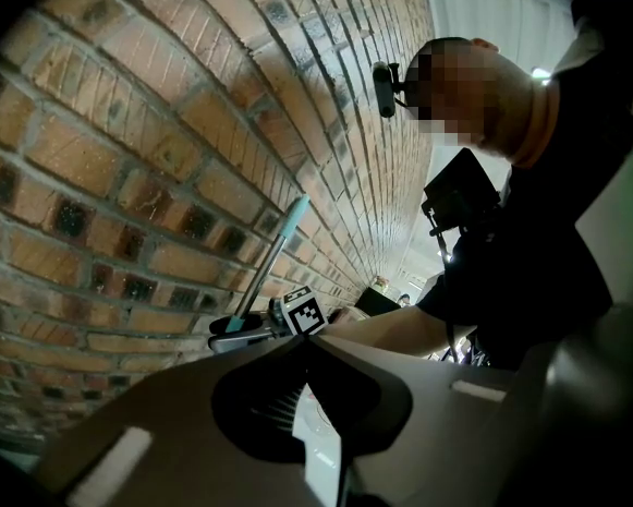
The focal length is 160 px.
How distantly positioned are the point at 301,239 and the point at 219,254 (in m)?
0.200

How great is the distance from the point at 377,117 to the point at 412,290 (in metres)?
6.587

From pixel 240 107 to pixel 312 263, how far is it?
16.30 inches

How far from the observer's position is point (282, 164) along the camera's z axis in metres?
0.253

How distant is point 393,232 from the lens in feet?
4.478

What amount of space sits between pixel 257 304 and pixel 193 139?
359mm

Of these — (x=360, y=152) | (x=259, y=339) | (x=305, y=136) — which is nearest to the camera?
(x=259, y=339)

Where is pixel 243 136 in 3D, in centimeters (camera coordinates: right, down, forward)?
(-9.7, -15.9, 18.3)

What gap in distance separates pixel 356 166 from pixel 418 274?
6.288 meters

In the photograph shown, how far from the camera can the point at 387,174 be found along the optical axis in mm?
642

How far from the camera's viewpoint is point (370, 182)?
553mm

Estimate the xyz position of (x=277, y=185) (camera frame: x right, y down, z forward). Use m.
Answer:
(-0.067, -0.118, 0.268)

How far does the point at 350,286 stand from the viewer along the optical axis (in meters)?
1.038

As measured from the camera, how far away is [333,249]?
1.875ft

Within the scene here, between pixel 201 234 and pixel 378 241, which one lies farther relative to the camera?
pixel 378 241

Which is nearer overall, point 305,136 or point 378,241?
point 305,136

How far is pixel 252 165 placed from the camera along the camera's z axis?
215 mm

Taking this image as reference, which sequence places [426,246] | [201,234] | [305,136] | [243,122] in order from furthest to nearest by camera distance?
[426,246] > [305,136] > [201,234] > [243,122]

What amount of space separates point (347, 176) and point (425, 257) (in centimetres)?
508.9

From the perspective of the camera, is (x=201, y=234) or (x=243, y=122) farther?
(x=201, y=234)

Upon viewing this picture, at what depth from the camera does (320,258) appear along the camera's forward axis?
1.737 feet

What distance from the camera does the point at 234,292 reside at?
1.004 ft

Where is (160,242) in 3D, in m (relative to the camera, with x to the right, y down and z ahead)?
(-0.200, -0.014, 0.161)
